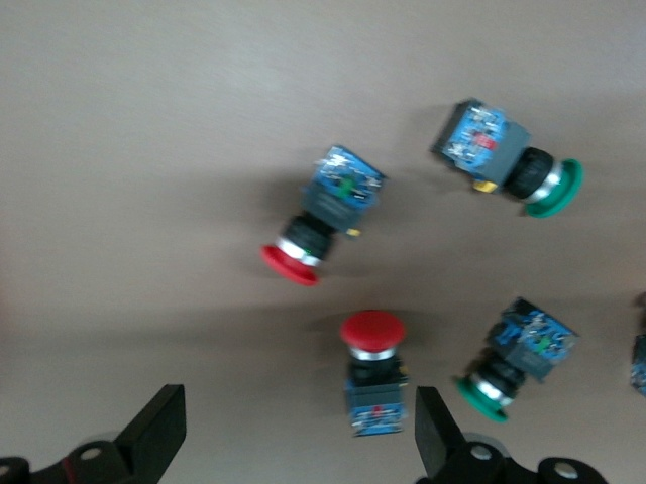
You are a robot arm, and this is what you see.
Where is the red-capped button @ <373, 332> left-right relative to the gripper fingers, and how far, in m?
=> right by 0.040 m
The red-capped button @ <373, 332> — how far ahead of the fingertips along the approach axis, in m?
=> 0.080 m
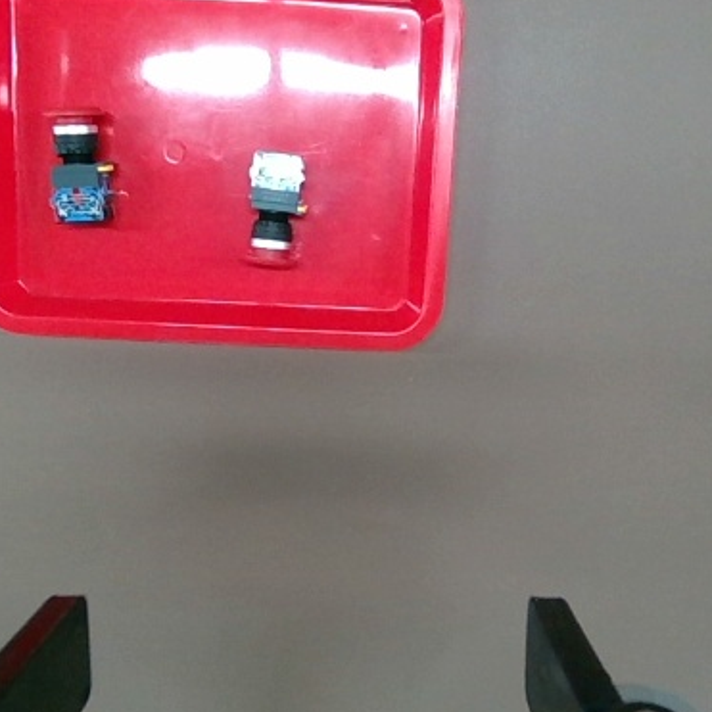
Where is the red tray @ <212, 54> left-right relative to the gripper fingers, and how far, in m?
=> left by 0.092 m
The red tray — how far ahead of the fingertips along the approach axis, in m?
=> 0.375 m
